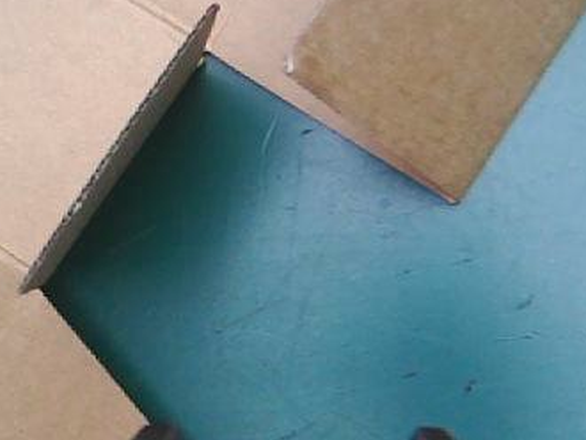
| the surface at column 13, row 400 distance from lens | 30.9 centimetres |
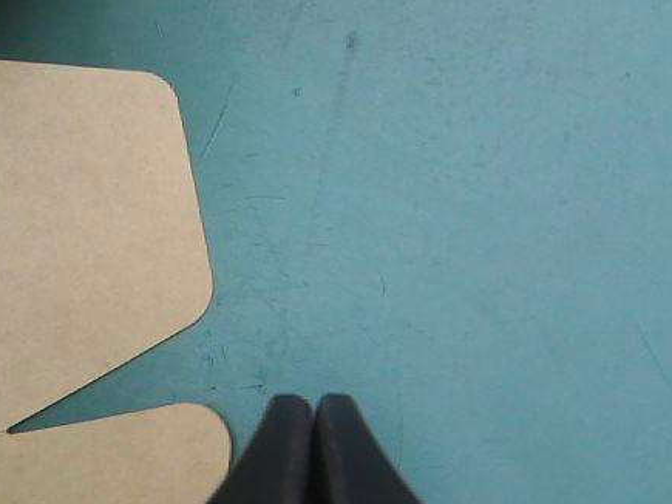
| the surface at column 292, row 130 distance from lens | 36.2 centimetres |
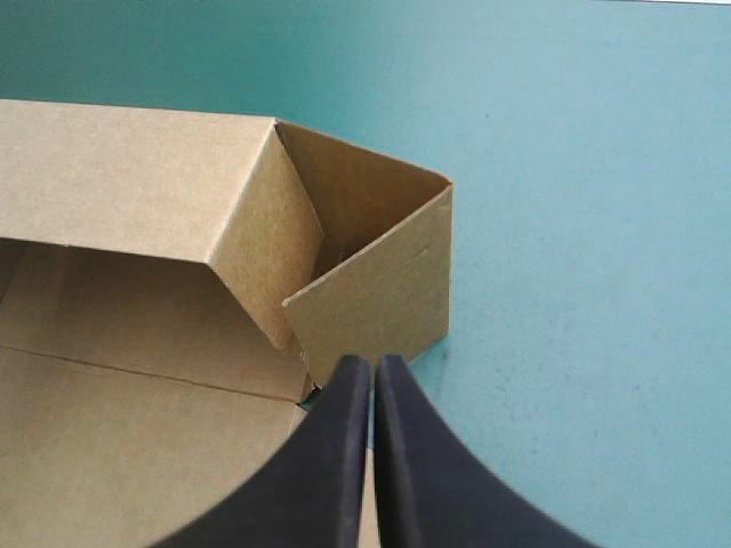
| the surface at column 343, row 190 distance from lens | 34.6 centimetres |
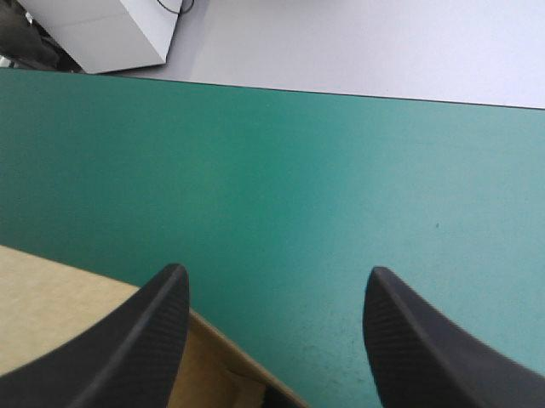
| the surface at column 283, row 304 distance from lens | 39.3 centimetres |
